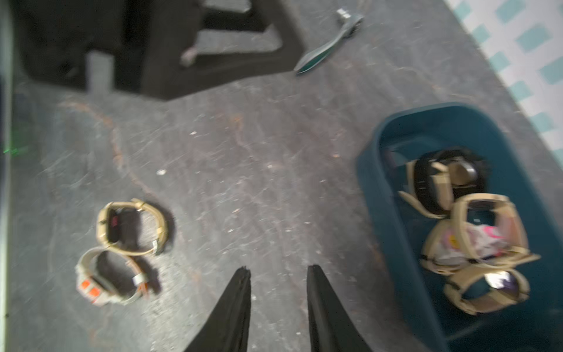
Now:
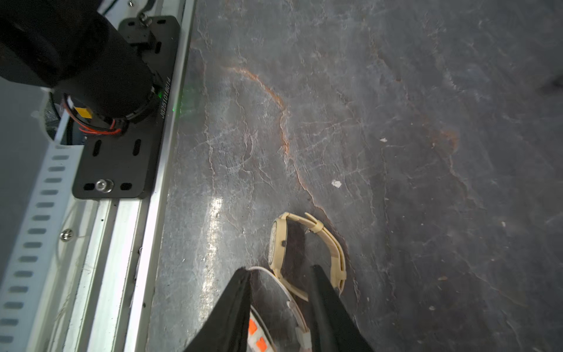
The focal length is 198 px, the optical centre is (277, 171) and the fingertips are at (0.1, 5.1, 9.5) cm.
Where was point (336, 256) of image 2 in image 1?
[156, 220]
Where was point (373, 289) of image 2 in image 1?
[193, 232]
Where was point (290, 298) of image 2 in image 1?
[127, 259]
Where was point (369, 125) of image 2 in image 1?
[182, 125]
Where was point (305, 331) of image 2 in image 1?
[137, 274]
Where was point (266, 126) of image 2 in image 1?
[99, 144]
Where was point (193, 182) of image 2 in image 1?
[37, 205]
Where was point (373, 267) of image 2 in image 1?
[192, 219]
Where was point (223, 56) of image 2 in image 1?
[51, 94]
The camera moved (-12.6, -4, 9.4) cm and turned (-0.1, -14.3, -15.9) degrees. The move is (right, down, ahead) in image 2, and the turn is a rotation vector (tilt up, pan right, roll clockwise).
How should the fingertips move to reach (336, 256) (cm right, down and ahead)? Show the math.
Same point in image 1: (156, 220)
Lens distortion: small
With the camera's turn undone = (156, 220) rotated by (0.1, 14.3, 15.9) degrees = (208, 189)
Shift in x = 208 - 336 = -128 px
Pixels from centre = 208 - 277 = -69 px
Depth = (focal length * move right - pixels from centre * move ahead) / shift = (198 * (-12.6) - (-69) * 9.4) / (-128) = (-2494.8 - (-648.6)) / (-128) = -1846.2 / (-128) = 14.4 cm
Right of the camera ~ 4.3 cm
Down from the camera ~ 5.7 cm
Offset = (right, down, depth) - fingertips = (4.3, 5.7, 14.4) - (0.1, 5.1, 9.5) = (4.2, 0.6, 4.9) cm
Would closing now pinch that exact spot? no
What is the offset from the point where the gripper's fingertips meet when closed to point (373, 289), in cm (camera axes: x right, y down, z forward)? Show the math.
Same point in image 1: (193, 232)
Lens distortion: small
With the camera's turn undone = (193, 232) rotated by (0.1, 14.3, 15.9) degrees = (234, 210)
Shift in x = 234 - 373 = -139 px
Pixels from centre = 234 - 277 = -43 px
Depth = (focal length * move right - pixels from centre * move ahead) / shift = (198 * (-12.6) - (-43) * 9.4) / (-139) = (-2494.8 - (-404.2)) / (-139) = -2090.6 / (-139) = 15.0 cm
Right of the camera ~ 7.3 cm
Down from the camera ~ 8.4 cm
Offset = (right, down, depth) - fingertips = (7.3, 8.4, 15.0) - (0.1, 5.1, 9.5) = (7.2, 3.3, 5.5) cm
Would closing now pinch that exact spot? no
